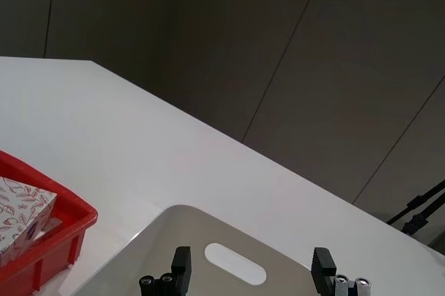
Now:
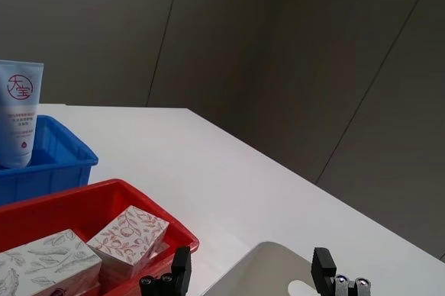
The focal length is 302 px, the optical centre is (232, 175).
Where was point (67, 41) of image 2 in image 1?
out of view
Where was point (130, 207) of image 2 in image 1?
[0, 179]
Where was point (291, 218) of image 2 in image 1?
[212, 176]
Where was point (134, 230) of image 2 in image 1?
[4, 208]
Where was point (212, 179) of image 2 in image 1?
[121, 140]
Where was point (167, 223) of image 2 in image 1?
[54, 194]
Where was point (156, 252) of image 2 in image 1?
[42, 232]
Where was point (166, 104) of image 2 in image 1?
[68, 58]
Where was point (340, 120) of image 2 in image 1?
[261, 75]
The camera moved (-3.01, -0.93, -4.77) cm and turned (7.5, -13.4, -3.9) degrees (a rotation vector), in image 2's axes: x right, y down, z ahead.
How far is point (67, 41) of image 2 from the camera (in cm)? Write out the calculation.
In image 1: out of view, so can't triangulate
Estimated depth ≈ 133.9 cm
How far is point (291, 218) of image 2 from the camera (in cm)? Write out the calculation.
In image 1: (212, 176)
Lens distortion: small
With the camera's turn undone = (212, 176) rotated by (-7.5, 13.4, 3.9) degrees = (282, 217)
Disparity in x = 282 − 291 = -9 px, too small to triangulate
Estimated depth ≈ 71.6 cm
